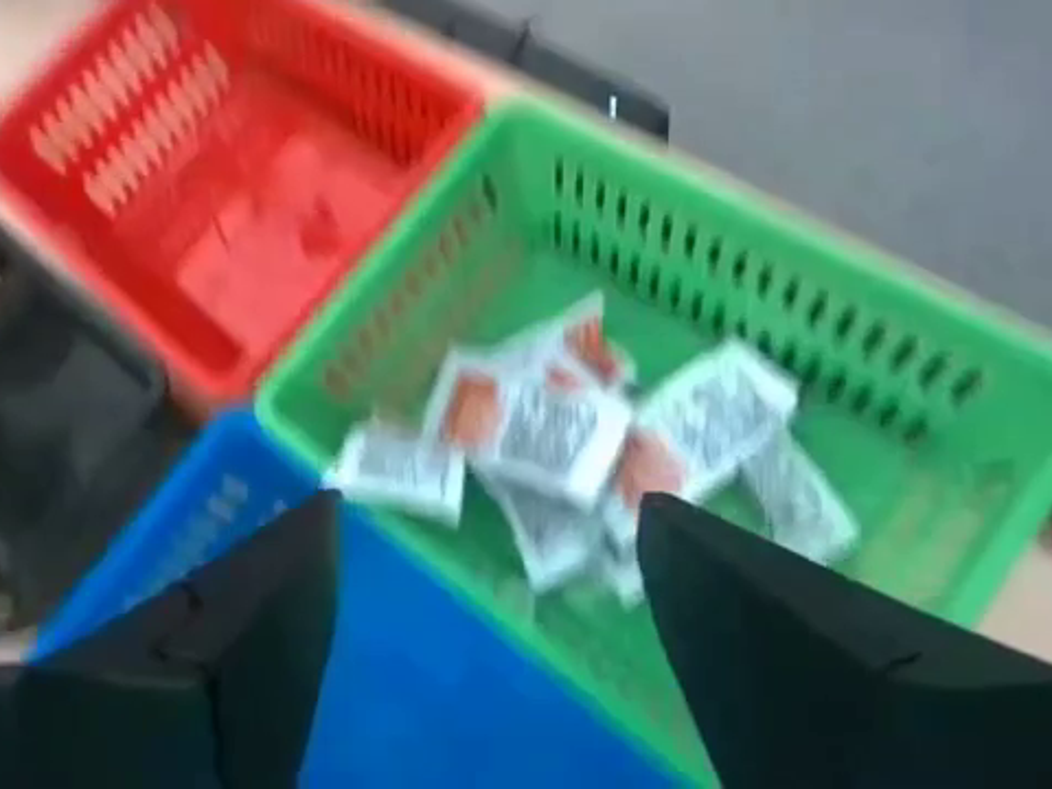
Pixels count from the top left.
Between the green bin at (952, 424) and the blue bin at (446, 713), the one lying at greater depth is the blue bin.
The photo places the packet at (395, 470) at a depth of 6.9 inches.
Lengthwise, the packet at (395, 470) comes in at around 1.3 inches.
